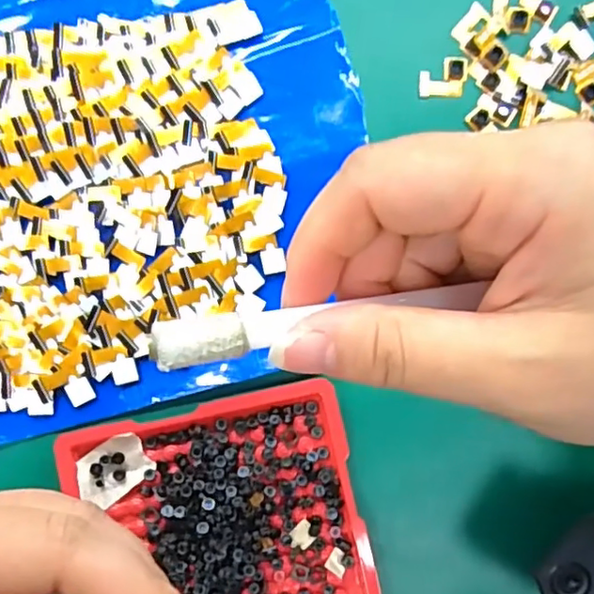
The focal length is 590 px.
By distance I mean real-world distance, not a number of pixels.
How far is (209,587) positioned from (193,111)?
173mm

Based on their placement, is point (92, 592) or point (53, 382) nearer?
point (92, 592)

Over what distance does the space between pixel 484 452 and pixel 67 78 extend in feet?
0.685

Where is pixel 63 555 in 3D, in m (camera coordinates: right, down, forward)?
(-0.050, 0.055, 0.119)

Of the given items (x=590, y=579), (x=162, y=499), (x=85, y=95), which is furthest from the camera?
(x=85, y=95)

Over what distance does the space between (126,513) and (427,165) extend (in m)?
0.157

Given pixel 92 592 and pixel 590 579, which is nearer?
pixel 92 592

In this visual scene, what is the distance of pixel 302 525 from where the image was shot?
0.667 feet

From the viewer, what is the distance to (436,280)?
0.527ft

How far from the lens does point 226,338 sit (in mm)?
134

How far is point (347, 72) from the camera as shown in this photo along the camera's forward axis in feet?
0.778

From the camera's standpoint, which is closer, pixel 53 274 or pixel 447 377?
pixel 447 377

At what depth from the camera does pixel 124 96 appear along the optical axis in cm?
23.0

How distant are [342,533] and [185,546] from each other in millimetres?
56

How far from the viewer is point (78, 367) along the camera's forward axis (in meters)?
0.211

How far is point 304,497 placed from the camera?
0.205m

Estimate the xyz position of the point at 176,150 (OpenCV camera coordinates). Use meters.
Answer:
(-0.045, -0.052, 0.228)

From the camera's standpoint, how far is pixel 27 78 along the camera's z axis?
9.07 inches

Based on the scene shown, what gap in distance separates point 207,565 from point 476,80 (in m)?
0.204

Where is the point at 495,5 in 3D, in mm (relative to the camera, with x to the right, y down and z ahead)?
(75, -108, 243)

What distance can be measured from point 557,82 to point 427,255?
122 mm

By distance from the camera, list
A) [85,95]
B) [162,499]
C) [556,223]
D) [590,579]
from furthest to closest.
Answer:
[85,95], [162,499], [590,579], [556,223]

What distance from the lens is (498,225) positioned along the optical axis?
0.401ft
